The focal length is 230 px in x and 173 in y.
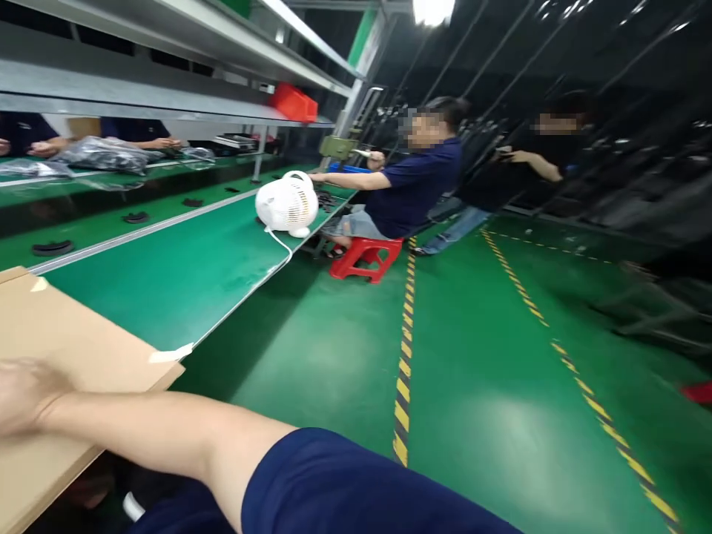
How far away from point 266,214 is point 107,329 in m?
0.58

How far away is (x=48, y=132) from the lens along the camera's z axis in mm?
663

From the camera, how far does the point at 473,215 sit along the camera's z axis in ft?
7.69

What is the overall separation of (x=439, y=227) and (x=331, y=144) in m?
1.63

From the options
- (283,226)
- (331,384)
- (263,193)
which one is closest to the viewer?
(263,193)

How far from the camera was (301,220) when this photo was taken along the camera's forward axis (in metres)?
0.72

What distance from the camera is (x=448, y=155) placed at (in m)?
1.26

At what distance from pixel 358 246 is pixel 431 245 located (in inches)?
54.23

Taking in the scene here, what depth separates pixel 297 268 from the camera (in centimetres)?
173.5

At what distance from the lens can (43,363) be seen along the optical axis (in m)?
0.19

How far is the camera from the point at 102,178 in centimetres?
76.8

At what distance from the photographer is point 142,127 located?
1.11m

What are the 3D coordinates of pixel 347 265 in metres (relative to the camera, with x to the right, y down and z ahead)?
(-0.069, -0.014, 1.830)

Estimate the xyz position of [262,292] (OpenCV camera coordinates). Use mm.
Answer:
(-531, 202, 1283)

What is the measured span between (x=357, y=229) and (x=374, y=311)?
724 mm

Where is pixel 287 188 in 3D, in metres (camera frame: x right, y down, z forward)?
(-0.194, -0.309, 0.661)

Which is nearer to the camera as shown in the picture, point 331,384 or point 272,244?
point 272,244

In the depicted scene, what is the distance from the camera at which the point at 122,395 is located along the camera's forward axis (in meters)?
0.21

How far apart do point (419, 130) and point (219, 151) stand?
127.0 centimetres

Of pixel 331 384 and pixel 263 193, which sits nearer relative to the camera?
pixel 263 193

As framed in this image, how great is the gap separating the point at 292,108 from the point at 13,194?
1393mm

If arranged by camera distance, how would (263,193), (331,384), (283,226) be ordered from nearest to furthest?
(263,193) → (283,226) → (331,384)
